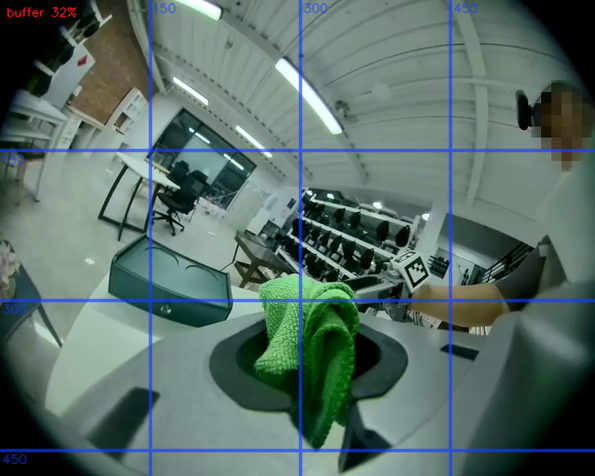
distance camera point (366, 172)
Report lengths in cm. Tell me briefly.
About 256 cm.
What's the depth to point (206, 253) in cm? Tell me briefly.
Somewhere near 202 cm.
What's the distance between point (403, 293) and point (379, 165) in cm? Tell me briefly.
Straight line: 265 cm.
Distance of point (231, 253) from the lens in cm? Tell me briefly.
It's about 268 cm away.
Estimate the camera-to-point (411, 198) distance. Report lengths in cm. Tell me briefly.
About 200 cm from the camera.
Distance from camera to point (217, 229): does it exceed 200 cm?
yes
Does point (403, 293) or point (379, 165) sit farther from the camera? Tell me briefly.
Probably point (379, 165).
